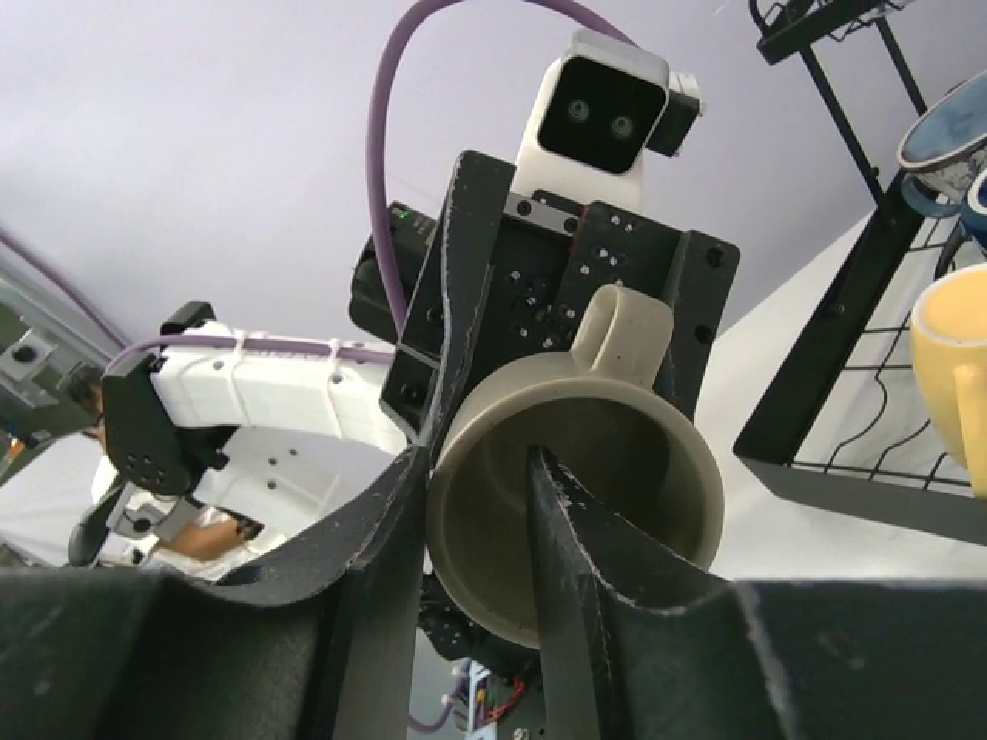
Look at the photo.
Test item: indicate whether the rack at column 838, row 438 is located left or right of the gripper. Right
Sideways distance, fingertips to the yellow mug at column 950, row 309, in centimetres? 23.3 centimetres to the right
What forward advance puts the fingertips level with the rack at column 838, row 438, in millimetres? 168 millimetres
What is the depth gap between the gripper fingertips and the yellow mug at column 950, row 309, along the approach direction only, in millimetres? 137 millimetres
